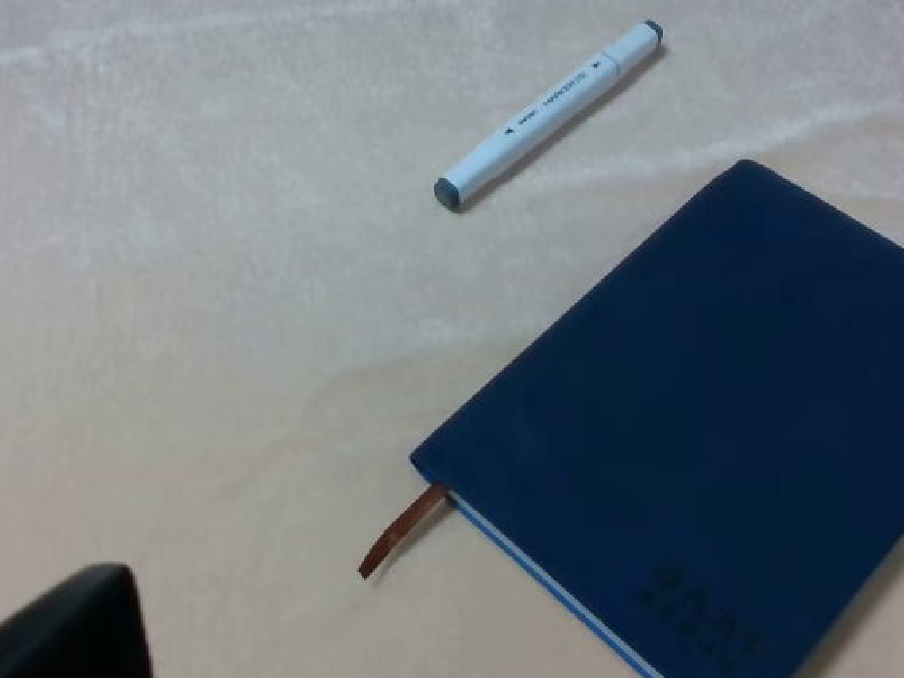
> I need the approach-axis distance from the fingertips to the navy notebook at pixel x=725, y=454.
21.9 centimetres.
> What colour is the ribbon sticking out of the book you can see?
Reddish brown
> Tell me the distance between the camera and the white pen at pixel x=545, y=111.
45.0 centimetres.
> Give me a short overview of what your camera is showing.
A dark blue notebook with a ribbon bookmark lies on a pale beige surface, running off the right side of the view. A white marker with dark ends lies above it, and a blurry black shape shows in the lower left corner.
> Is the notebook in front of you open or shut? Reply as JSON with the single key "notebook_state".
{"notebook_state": "shut"}
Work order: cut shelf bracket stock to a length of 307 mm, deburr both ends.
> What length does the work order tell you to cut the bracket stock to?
307 mm
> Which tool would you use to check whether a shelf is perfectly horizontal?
A spirit level
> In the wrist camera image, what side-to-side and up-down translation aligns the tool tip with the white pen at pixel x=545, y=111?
1.8 centimetres to the right / 1.7 centimetres up.
